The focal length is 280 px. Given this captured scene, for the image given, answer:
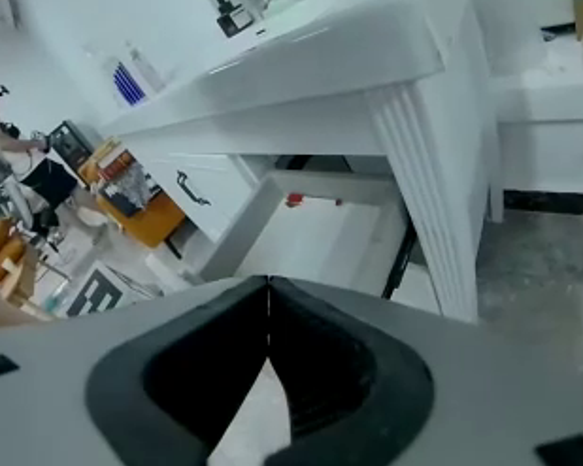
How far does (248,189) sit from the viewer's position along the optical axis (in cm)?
52.4

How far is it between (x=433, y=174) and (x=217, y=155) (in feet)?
1.183

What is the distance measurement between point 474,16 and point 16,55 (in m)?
4.733

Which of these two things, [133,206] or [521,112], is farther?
[133,206]

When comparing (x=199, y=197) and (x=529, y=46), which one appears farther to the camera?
(x=199, y=197)

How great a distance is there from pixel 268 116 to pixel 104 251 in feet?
7.587

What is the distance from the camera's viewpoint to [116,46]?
25.08 inches

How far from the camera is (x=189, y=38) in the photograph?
88.2 centimetres

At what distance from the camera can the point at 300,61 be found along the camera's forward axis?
16.0cm

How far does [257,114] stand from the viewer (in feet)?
0.987

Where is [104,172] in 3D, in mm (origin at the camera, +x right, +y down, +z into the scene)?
(-811, -217, 1092)

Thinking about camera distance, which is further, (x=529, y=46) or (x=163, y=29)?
(x=163, y=29)

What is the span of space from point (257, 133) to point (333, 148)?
0.109 meters

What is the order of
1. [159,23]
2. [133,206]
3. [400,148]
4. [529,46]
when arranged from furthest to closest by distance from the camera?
[133,206] → [159,23] → [529,46] → [400,148]

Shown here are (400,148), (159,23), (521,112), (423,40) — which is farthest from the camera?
(159,23)

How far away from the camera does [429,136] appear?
205 mm

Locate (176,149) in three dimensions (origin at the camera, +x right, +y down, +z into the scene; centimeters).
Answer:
(-25.1, -17.0, 57.5)

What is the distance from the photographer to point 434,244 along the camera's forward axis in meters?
0.329

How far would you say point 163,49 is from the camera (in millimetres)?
1034

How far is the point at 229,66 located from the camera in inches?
8.07

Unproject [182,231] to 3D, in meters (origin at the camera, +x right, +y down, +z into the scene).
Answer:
(-0.595, 0.009, 1.543)

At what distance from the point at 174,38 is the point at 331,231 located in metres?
1.066

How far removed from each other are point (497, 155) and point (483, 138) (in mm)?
105
